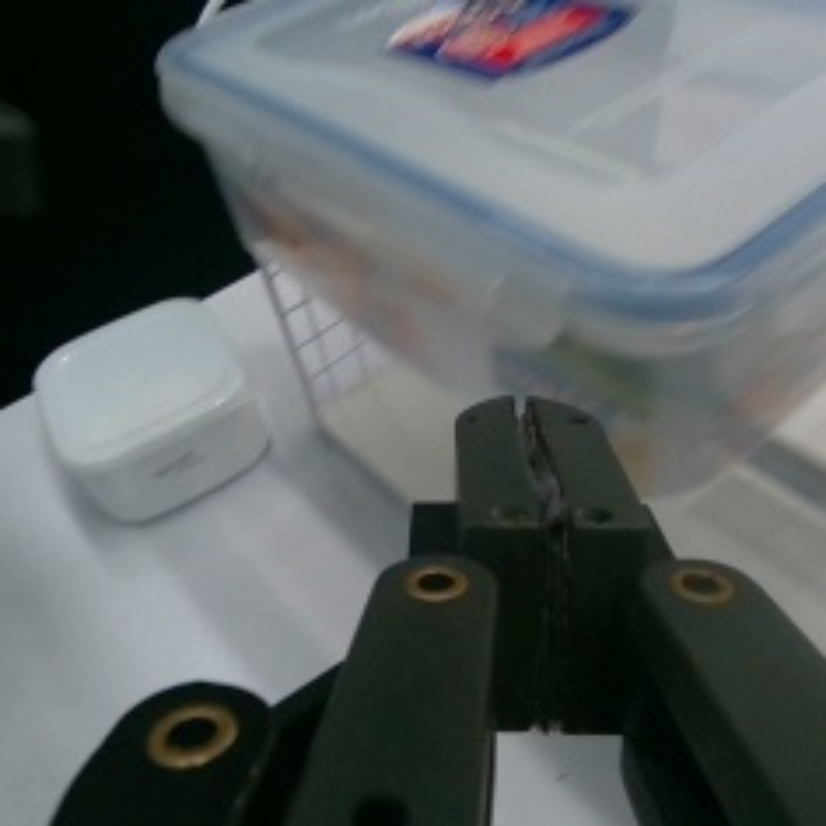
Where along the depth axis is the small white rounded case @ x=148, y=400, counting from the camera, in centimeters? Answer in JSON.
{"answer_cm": 43.1}
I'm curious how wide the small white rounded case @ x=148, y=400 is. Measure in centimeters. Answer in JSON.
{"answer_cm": 10.6}
